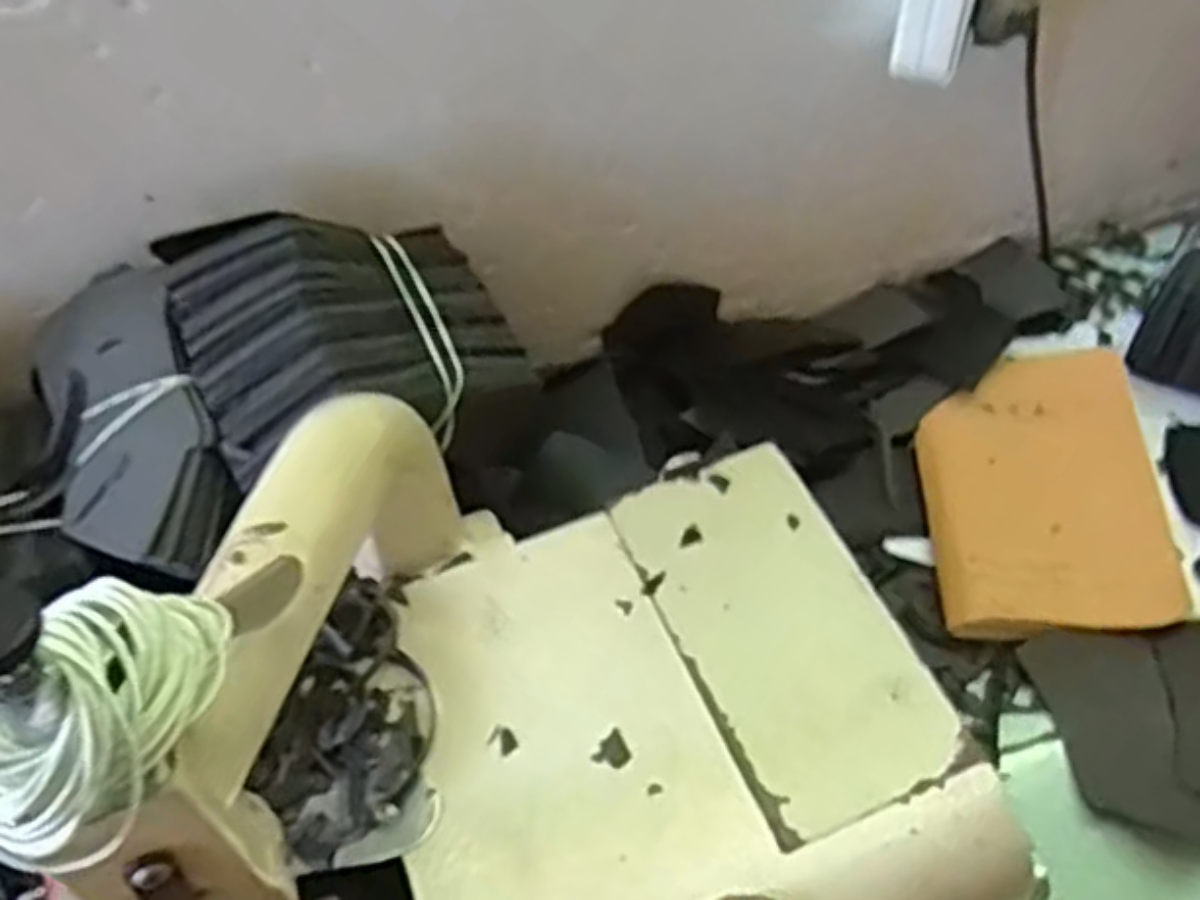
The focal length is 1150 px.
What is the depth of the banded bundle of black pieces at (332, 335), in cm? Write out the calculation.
Edge pixels: (179, 354), (529, 356)
Physical span ≈ 15.8 cm
Span in the image = √((529 − 179)² + (356 − 354)²) = 350 px
Depth = focal length × physical span ÷ span in the image = 1150 × 15.8 ÷ 350 = 51.9 cm
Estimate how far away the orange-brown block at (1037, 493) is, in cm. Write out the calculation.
Edge pixels: (1054, 352), (1055, 630)
Physical span ≈ 16.6 cm
Span in the image = √((1055 − 1054)² + (630 − 352)²) = 278 px
Depth = focal length × physical span ÷ span in the image = 1150 × 16.6 ÷ 278 = 68.7 cm
